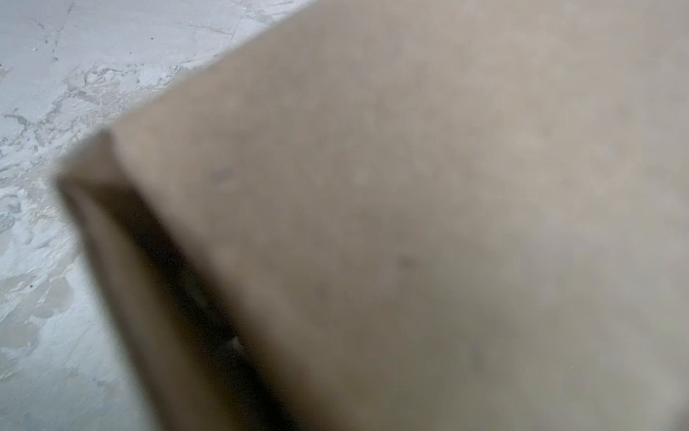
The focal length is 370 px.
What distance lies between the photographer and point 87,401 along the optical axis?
0.516 ft

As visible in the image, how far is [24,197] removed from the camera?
0.200 meters

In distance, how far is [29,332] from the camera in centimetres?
16.8

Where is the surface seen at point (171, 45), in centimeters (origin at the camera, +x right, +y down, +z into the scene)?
(-13.1, -12.0, 26.5)

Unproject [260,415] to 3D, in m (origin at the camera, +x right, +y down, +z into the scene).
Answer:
(-0.015, 0.033, 0.066)

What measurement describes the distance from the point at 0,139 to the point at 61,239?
3.56 inches

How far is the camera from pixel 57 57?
252 millimetres

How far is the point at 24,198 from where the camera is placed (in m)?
0.199

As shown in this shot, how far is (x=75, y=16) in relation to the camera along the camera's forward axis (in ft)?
0.901

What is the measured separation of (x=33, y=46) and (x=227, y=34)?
0.471 ft

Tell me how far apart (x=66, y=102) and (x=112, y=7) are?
0.324 ft

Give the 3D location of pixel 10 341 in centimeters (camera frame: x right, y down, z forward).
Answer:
(-15.7, 5.5, 16.6)

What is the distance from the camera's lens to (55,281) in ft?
0.590

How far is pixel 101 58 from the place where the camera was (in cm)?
25.5

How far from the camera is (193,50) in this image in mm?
264
